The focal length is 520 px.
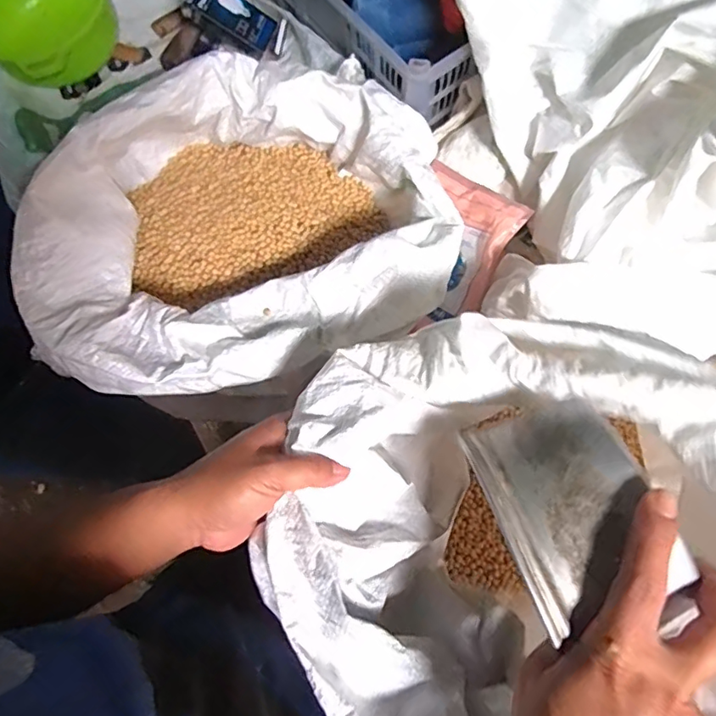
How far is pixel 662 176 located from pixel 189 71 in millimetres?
479

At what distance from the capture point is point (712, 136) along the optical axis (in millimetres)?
432

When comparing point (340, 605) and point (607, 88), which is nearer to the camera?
point (340, 605)

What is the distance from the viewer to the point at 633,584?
0.255 metres

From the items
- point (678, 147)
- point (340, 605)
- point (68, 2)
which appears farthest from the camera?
point (68, 2)

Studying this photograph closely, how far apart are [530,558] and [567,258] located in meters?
0.374

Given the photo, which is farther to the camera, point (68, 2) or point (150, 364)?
point (68, 2)

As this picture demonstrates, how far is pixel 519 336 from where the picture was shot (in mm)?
378

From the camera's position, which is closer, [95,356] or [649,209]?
[95,356]

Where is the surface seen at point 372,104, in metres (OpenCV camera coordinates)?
(0.015, -0.262, 0.519)

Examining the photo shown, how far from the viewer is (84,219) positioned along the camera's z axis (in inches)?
19.38

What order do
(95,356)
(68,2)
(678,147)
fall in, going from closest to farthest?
(95,356) < (678,147) < (68,2)

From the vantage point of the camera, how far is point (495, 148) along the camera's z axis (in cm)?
62.0

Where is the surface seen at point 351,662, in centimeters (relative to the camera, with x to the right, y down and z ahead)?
(-0.4, 20.4, 36.1)

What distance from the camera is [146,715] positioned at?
0.259m

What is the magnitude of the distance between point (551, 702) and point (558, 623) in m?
0.035

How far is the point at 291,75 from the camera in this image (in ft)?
1.721

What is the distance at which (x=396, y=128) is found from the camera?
525 mm

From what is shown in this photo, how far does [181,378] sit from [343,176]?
315mm

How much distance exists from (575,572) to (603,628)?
0.028 meters

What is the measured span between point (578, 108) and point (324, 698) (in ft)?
1.879

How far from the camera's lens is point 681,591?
275 mm

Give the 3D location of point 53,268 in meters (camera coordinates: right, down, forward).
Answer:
(-0.266, -0.080, 0.455)
